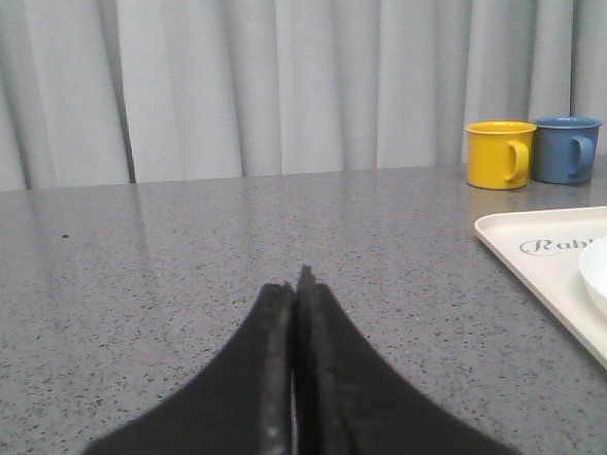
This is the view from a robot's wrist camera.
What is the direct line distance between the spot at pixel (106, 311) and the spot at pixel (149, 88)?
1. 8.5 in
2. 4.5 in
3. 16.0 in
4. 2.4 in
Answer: 3
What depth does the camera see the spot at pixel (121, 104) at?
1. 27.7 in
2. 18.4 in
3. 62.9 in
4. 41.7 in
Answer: 1
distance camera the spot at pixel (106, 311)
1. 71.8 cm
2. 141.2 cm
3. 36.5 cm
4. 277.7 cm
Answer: 3
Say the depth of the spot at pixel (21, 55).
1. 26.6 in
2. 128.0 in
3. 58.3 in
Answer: 1
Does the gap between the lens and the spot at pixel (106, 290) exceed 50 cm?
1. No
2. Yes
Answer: 1
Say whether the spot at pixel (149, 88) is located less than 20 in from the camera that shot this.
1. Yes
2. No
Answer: 2
